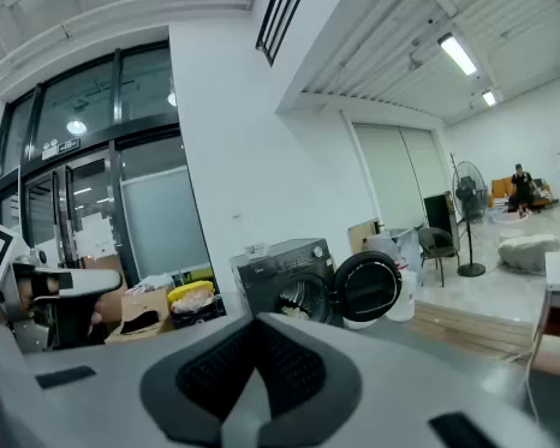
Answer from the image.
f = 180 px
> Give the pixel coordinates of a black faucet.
No black faucet in view.
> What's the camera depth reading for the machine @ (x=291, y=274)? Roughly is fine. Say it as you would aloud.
One hundred four centimetres.
